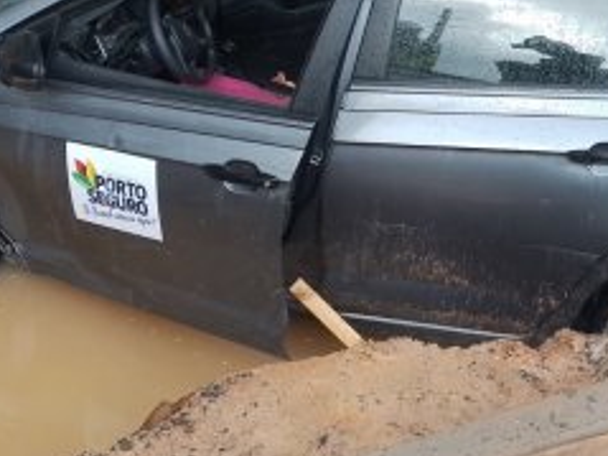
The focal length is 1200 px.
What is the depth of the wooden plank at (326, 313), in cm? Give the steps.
Edges: (293, 283), (357, 346)
Real span ~ 28.7 cm
Span in pixels = sqrt((357 - 293)**2 + (346 - 283)**2) = 90 px
Distance = focal length * real span / span in pixels = 1200 * 28.7 / 90 = 382.7 cm
